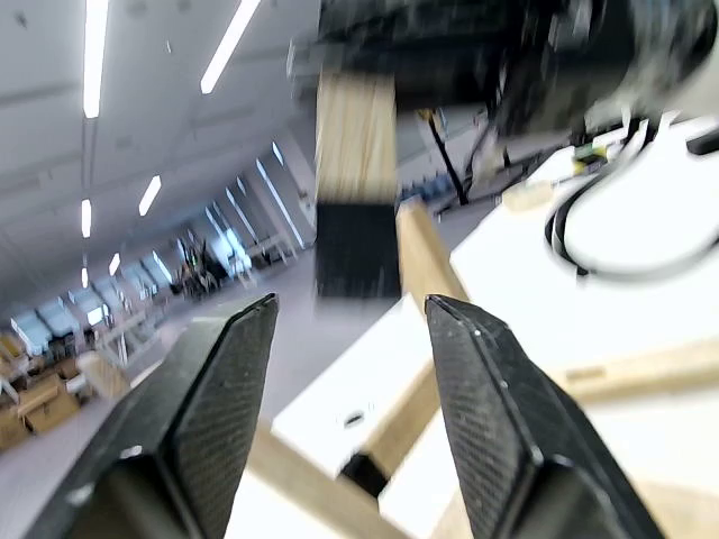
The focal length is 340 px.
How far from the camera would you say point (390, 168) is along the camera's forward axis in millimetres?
103

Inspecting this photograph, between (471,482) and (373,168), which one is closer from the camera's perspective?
(471,482)

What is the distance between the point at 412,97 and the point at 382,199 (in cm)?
4.3

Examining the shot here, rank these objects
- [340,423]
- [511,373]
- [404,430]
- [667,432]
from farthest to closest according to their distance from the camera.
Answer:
[340,423]
[667,432]
[404,430]
[511,373]

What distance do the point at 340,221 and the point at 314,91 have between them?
45mm

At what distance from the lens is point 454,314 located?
0.270 feet

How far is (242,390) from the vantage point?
0.074 m

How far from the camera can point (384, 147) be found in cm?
10.4

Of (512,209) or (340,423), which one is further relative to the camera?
(512,209)

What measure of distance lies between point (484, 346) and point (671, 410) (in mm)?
303

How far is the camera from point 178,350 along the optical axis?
65 millimetres

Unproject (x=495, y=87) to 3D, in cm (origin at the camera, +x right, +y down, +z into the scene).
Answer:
(4.7, -6.8, 11.7)

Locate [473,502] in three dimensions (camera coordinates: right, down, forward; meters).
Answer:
(0.023, 0.043, 0.069)

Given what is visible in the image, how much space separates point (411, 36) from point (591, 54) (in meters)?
0.051

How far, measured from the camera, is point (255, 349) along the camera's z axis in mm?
84

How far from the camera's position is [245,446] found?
0.076 metres

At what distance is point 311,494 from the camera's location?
0.469 feet

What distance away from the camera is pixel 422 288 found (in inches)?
9.46

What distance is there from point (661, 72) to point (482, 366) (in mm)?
124

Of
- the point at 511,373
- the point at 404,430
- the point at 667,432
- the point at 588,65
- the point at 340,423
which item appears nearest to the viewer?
the point at 511,373

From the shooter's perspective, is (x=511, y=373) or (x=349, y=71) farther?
(x=349, y=71)

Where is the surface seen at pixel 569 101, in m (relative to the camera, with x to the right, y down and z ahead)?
(0.067, -0.059, 0.108)

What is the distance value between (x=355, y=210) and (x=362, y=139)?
2.2 centimetres
